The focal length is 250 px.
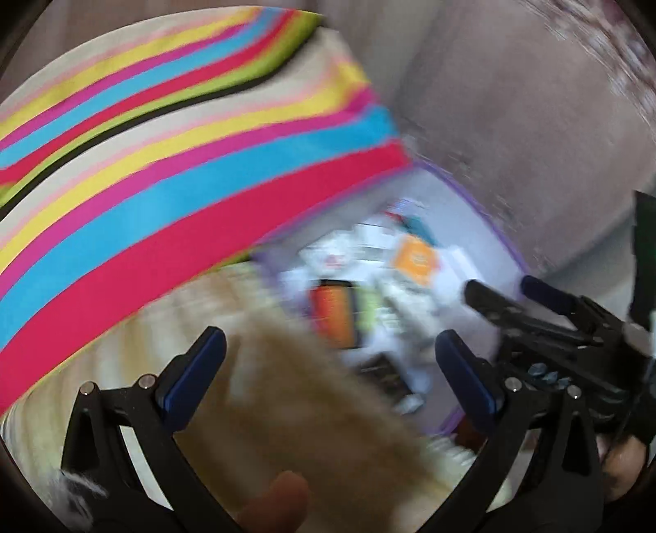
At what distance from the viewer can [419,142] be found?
920 millimetres

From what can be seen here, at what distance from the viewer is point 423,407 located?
0.820ft

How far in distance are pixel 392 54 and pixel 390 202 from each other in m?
0.706

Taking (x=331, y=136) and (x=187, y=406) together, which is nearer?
(x=187, y=406)

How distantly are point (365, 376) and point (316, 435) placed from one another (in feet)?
0.538

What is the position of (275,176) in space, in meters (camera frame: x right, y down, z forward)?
(-0.064, -0.092, 0.278)

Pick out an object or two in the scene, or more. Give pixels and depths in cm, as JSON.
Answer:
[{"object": "pouch", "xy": [332, 314], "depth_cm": 27.1}, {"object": "orange carton", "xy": [415, 261], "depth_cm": 31.6}, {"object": "bright striped cloth", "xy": [163, 164], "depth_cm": 24.7}, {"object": "tan fringed cloth", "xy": [295, 406], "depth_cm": 11.4}]

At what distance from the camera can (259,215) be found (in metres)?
0.245

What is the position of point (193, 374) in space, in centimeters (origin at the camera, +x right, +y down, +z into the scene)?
(-5.0, 4.3, 7.5)

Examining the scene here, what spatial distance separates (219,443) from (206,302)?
9.4cm

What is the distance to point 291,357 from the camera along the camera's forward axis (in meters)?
0.140

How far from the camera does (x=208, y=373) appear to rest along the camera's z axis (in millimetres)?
87

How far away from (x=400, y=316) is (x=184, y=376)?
0.302 meters

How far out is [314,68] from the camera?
368mm

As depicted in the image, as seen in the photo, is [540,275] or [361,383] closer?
[361,383]

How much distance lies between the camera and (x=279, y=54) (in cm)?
37.8

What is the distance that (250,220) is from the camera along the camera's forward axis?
24.0 cm
